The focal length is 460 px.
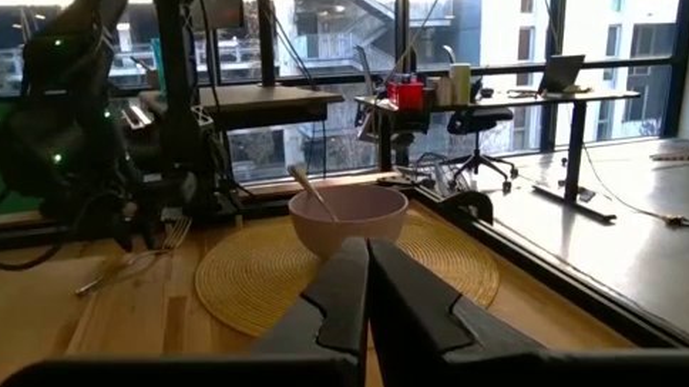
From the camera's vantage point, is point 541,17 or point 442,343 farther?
point 541,17

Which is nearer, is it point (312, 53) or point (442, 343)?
point (442, 343)

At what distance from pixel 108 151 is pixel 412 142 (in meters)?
2.82

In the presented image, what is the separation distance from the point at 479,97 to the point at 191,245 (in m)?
2.27

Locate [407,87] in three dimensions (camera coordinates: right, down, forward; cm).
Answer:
(32.5, -55.2, 240.2)

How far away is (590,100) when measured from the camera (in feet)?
8.63

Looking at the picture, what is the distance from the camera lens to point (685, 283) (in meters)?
2.14

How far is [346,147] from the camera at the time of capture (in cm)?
361.7

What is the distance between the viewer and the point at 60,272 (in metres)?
0.58

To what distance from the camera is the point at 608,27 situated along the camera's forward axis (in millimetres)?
4133

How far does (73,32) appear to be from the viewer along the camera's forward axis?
0.44 m

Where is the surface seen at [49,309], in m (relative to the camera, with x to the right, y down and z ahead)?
(-0.320, 0.125, 0.490)

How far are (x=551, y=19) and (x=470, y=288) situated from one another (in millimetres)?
4070

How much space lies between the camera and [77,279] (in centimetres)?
55.8

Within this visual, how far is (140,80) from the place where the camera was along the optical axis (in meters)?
3.17

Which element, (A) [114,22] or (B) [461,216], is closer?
(A) [114,22]

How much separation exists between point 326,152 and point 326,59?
0.71 m
